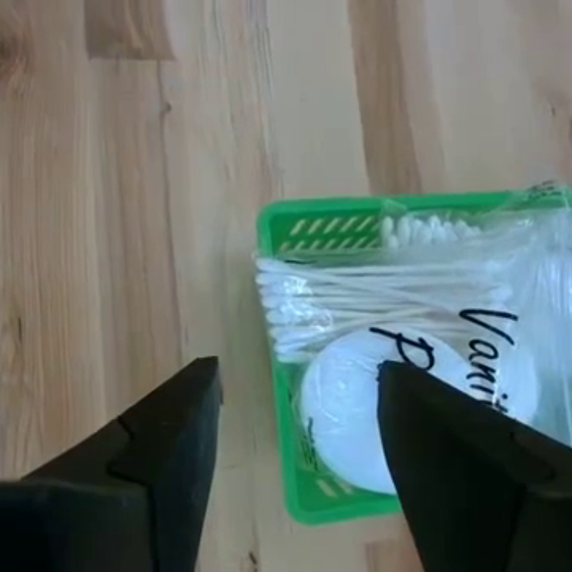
Question: how far till the fingertips are even with the green plastic bin at <288, 475>
Report lengths in metres. Tell me briefly.
Answer: 0.047 m ahead.

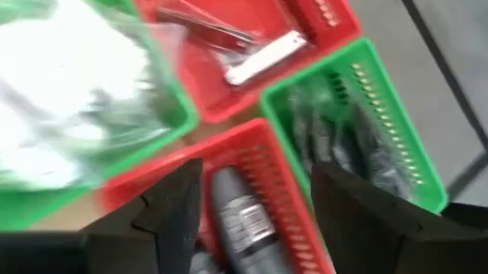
Question: how far till the fingertips are even with the red bin at <292, 200>
Report lengths in metres. Tell me briefly.
Answer: 0.078 m ahead.

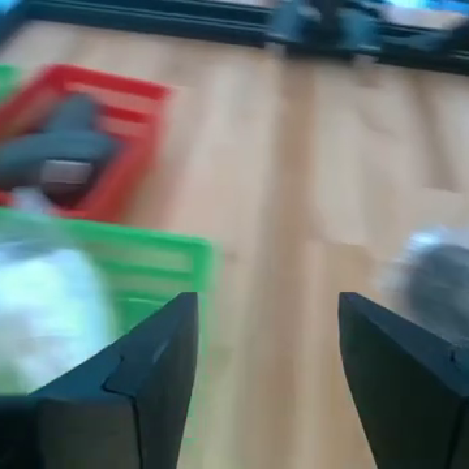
Question: how far till the fingertips are even with the crinkled white packet at <12, 300>
Report lengths in metres. Tell me briefly.
Answer: 0.071 m ahead.

